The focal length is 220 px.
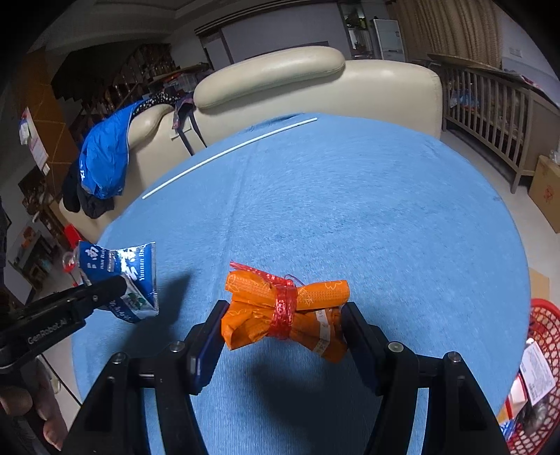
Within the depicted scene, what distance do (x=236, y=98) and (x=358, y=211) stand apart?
0.609 m

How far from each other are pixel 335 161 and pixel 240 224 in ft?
0.660

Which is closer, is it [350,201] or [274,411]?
[274,411]

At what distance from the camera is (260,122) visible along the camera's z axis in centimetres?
63.6

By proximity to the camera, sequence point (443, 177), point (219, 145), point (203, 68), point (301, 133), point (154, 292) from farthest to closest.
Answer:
point (203, 68), point (219, 145), point (301, 133), point (443, 177), point (154, 292)

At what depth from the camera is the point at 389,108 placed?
1.747 ft

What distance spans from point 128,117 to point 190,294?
35.97 inches

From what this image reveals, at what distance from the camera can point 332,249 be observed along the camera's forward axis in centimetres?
22.5

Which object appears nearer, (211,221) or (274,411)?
(274,411)

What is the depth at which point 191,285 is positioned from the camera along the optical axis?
0.244m

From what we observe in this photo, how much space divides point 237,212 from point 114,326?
26.1 centimetres

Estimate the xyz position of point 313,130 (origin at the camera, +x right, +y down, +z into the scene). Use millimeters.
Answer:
(78, -300, 497)

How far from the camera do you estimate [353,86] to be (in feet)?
1.670

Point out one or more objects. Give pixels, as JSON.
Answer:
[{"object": "basket", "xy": [541, 326]}]

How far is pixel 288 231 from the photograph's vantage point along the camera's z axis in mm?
262

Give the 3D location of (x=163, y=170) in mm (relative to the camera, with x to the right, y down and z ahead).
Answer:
(-518, -332, 795)

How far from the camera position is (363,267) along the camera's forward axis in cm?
20.0

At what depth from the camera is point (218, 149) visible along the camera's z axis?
1.886ft
